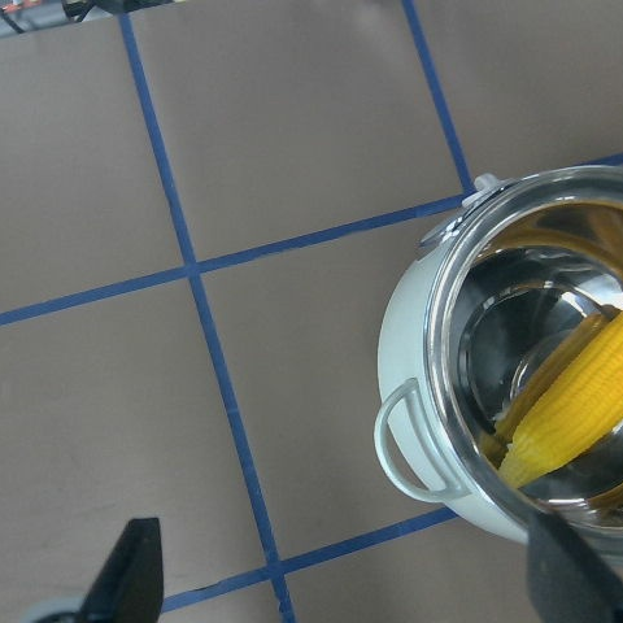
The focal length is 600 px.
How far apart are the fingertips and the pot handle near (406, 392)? approx 20.2 cm
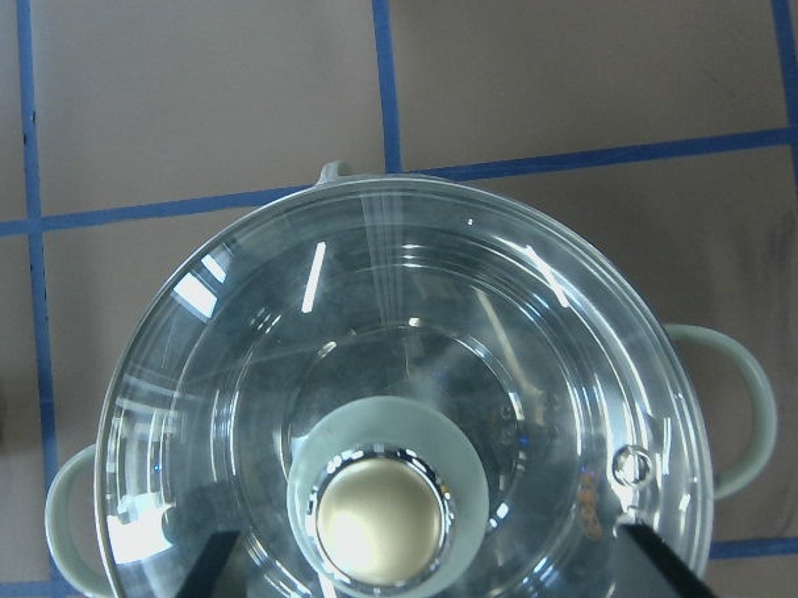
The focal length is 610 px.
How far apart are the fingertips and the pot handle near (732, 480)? approx 15.2 cm
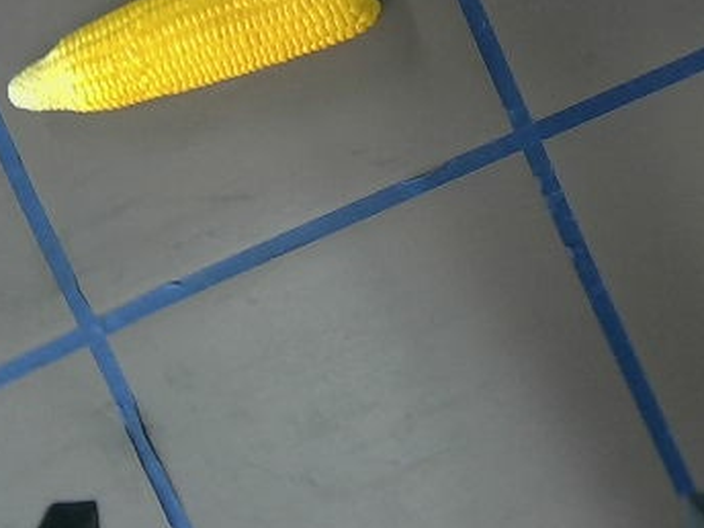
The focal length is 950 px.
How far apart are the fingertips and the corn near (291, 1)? approx 29.2 cm
